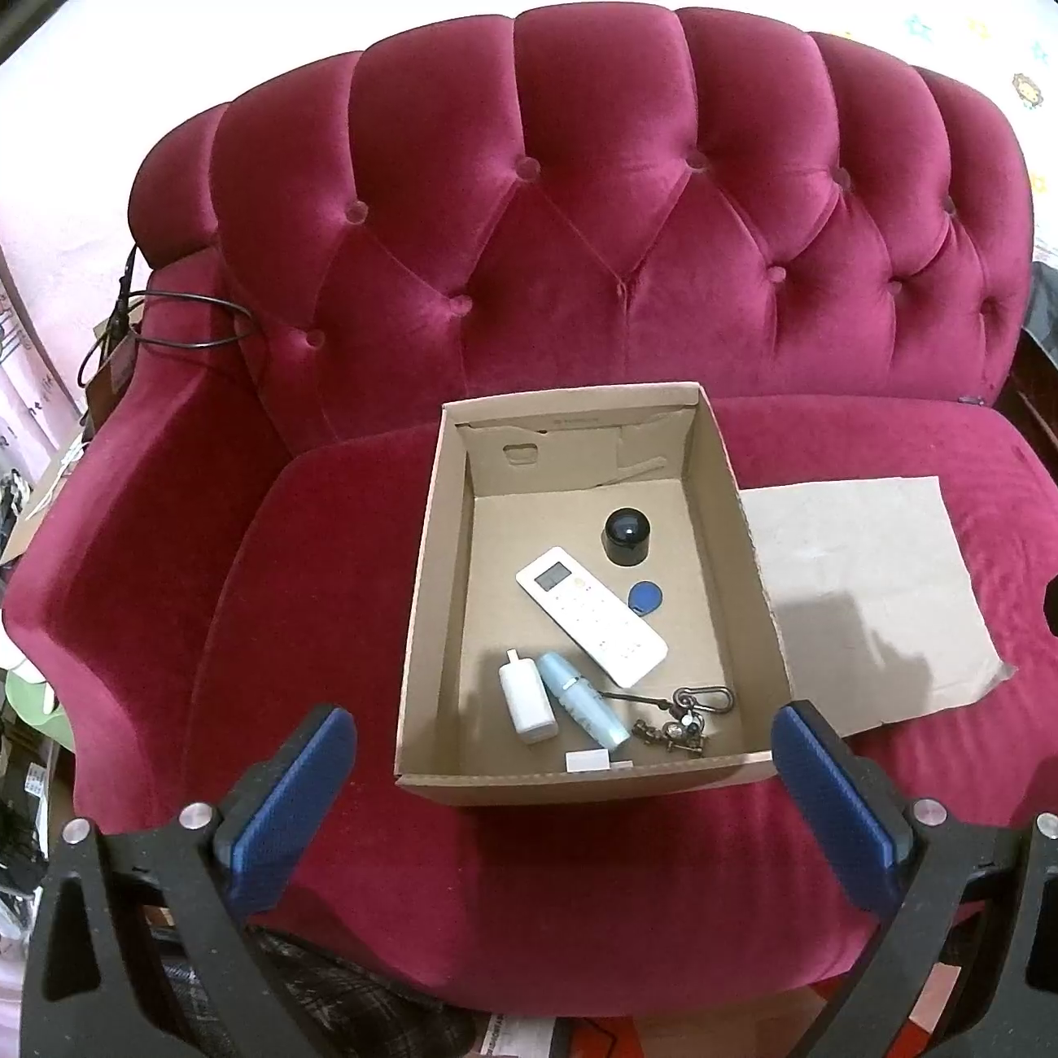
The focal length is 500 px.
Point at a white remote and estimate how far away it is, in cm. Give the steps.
Pixel: (591, 615)
Endpoints: (570, 637), (613, 593)
Size in pixels = sqrt((613 - 570)^2 + (637 - 593)^2) = 62 px
True size: about 4.8 cm
Distance = focal length * true size / size in pixels = 500 * 4.8 / 62 = 38.7 cm
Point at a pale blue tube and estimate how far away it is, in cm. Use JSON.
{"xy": [583, 710], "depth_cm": 33.8}
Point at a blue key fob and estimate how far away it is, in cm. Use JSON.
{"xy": [644, 596], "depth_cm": 40.3}
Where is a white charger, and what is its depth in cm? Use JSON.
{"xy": [526, 706], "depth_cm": 32.2}
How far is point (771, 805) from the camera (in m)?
0.30
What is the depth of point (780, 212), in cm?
40.3
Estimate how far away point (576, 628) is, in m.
0.37
